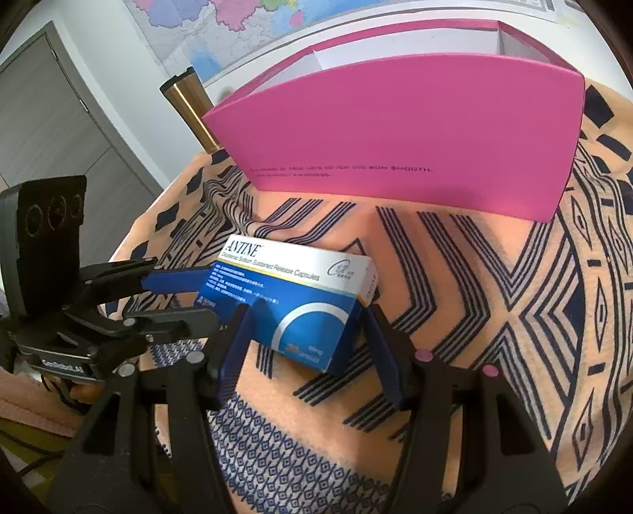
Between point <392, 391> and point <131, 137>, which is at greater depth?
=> point <131, 137>
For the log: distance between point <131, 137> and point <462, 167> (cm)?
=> about 151.4 cm
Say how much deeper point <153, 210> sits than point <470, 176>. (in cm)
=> about 28.2 cm
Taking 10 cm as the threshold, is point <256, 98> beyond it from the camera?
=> yes
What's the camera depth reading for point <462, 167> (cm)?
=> about 11.8 cm
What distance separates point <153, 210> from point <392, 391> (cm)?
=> about 48.2 cm
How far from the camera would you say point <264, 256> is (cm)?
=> about 14.4 cm
